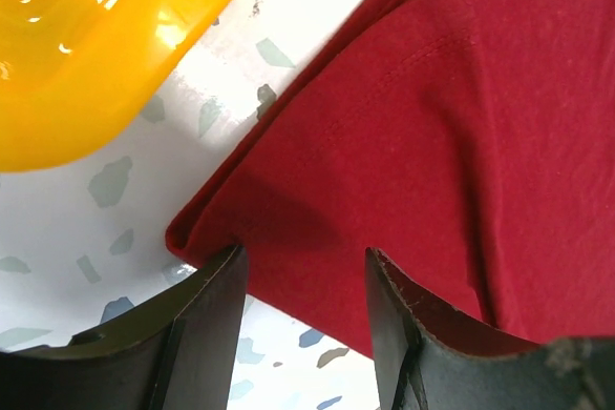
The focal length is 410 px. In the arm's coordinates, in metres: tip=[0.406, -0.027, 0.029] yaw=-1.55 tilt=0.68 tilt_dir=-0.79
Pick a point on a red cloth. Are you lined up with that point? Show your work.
Red cloth: at (468, 134)
Where the gripper would land if lowered vertically: (284, 235)
Gap right in the image ≈ 0.085 m
Gap up in the image ≈ 0.033 m
Image right, in the arm's axes = (cos(yaw), sin(yaw)) = (cos(-1.55), sin(-1.55)) = (0.021, -1.000)
Image up, in the arm's axes = (-sin(yaw), cos(yaw)) = (1.000, 0.021)
Move = gap right × image right + gap up × image up = 0.085 × (0.021, -1.000) + 0.033 × (1.000, 0.021) = (0.035, -0.084) m
Goal = tip + move = (0.406, -0.027) + (0.035, -0.084) = (0.441, -0.111) m
Length of the move = √(0.035² + (-0.084)²) = 0.091 m
Lined up (within 0.02 m)? 0.091 ≥ 0.02, so no
